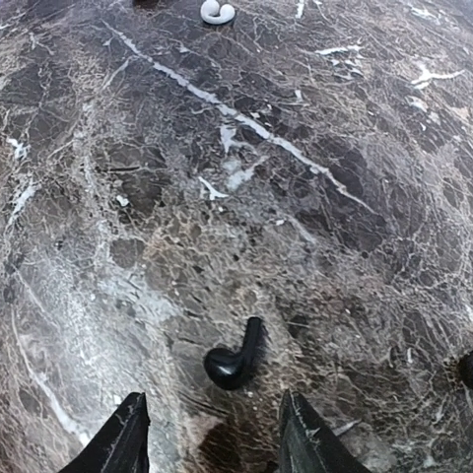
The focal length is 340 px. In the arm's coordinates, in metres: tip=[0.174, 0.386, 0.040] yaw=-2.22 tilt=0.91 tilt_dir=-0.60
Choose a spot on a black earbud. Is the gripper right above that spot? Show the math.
Black earbud: pixel (229, 370)
Going straight down, the gripper lands at: (219, 405)
Gap right in the picture ≈ 0.004 m
Gap up in the picture ≈ 0.014 m
Picture right, in the arm's axes = (cos(yaw), sin(yaw)) = (cos(-2.22), sin(-2.22)) = (-0.605, -0.797)
Picture up, in the arm's axes = (-sin(yaw), cos(yaw)) = (0.797, -0.605)
Move = gap right · picture right + gap up · picture up = 0.004 · (-0.605, -0.797) + 0.014 · (0.797, -0.605) = (0.009, -0.012) m
New position = tip + move = (0.174, 0.386) + (0.009, -0.012) = (0.183, 0.374) m
Distance to move = √(0.009² + (-0.012)²) = 0.015 m
Lined up (within 0.02 m)? 0.015 < 0.02, so yes
